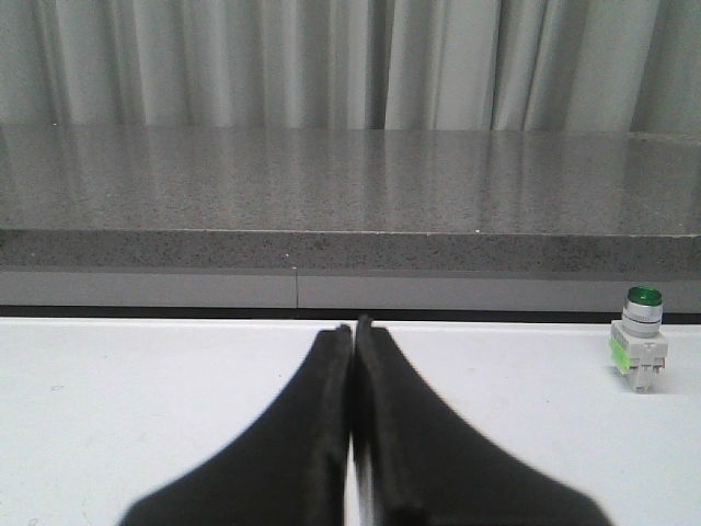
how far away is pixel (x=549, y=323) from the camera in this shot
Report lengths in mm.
545 millimeters.

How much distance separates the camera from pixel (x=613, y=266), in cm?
52.0 centimeters.

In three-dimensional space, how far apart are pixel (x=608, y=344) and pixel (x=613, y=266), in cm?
7.4 centimeters.

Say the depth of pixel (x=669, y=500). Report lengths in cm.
33.7 centimeters.

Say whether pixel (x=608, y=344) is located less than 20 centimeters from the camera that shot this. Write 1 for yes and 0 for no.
0

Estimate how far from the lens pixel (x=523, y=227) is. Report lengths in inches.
21.0 inches.

